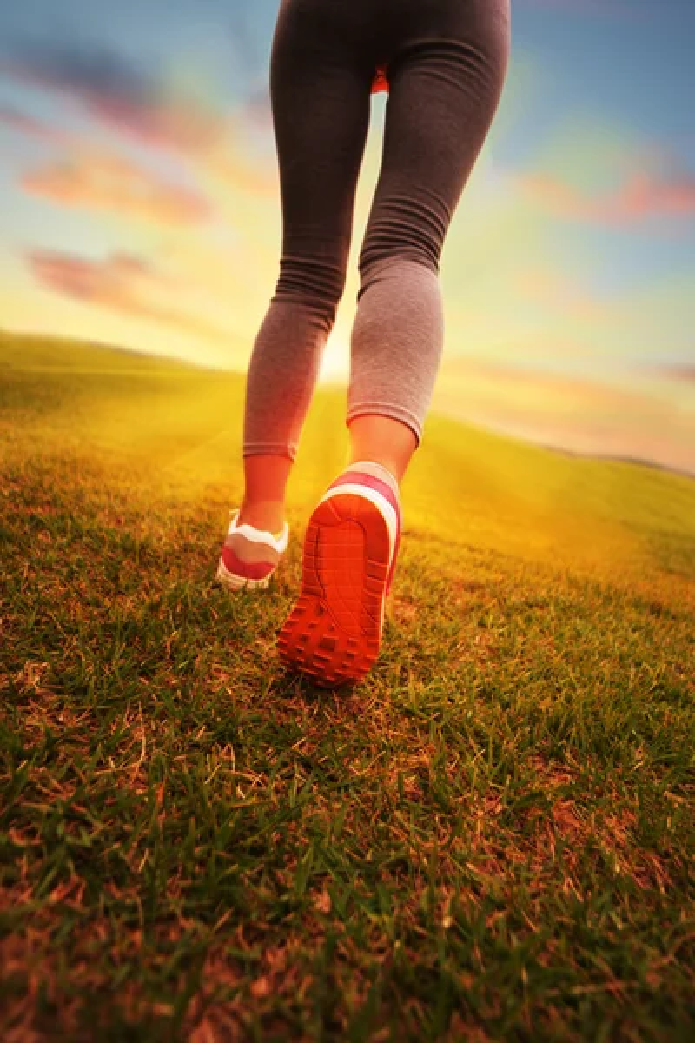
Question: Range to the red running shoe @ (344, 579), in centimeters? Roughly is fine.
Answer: The depth is 59 centimeters.

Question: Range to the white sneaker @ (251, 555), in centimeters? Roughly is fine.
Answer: The depth is 83 centimeters.

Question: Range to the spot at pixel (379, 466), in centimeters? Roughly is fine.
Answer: The depth is 63 centimeters.

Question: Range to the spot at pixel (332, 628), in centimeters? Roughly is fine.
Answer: The depth is 59 centimeters.

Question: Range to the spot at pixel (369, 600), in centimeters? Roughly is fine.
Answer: The depth is 58 centimeters.

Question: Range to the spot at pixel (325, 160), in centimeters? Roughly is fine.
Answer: The depth is 77 centimeters.

